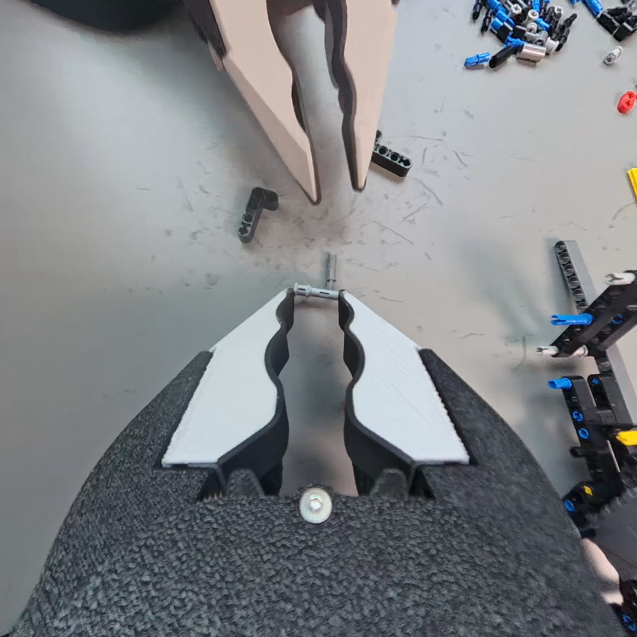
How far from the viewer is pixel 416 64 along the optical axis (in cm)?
19.6

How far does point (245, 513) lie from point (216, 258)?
13.7 centimetres

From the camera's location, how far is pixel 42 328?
146mm

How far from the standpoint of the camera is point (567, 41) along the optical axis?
0.210 metres

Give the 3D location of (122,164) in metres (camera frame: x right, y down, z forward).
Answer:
(-0.112, -0.088, 0.165)

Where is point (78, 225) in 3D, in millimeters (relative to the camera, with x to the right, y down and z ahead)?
(-130, -51, 157)

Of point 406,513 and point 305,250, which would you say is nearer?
point 406,513

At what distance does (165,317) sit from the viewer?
152 millimetres

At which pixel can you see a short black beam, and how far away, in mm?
[390, 159], 172 mm

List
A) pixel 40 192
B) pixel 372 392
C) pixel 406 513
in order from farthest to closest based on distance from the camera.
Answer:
pixel 40 192, pixel 372 392, pixel 406 513

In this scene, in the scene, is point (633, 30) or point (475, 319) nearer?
point (475, 319)

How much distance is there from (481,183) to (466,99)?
6.2cm

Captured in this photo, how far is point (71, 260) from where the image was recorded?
15.3 cm

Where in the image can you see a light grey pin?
[315, 292]

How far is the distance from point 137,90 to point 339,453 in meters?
0.242

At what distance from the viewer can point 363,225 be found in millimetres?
171

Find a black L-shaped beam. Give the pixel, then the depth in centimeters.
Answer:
[258, 214], 16.3 centimeters

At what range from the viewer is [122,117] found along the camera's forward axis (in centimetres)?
17.1

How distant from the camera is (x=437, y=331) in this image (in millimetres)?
163

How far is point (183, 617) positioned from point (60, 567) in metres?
0.025
